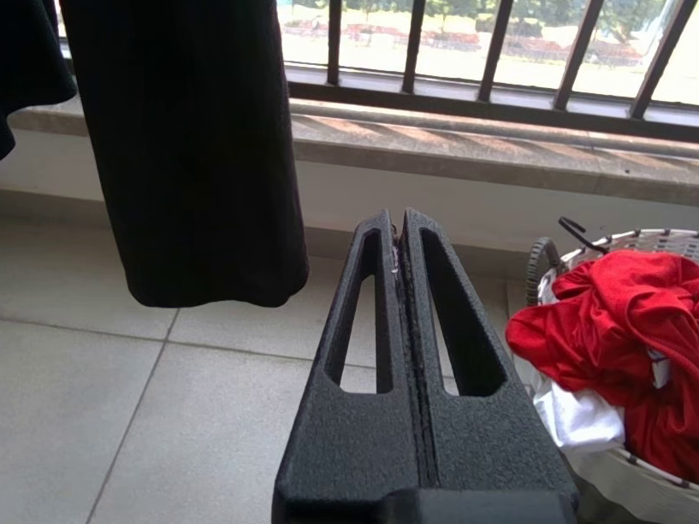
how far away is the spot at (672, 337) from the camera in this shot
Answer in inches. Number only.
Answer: 19.1
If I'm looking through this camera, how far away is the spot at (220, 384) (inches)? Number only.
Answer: 35.0
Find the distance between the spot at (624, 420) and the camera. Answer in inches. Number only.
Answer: 20.3
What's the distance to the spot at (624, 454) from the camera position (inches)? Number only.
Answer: 20.0
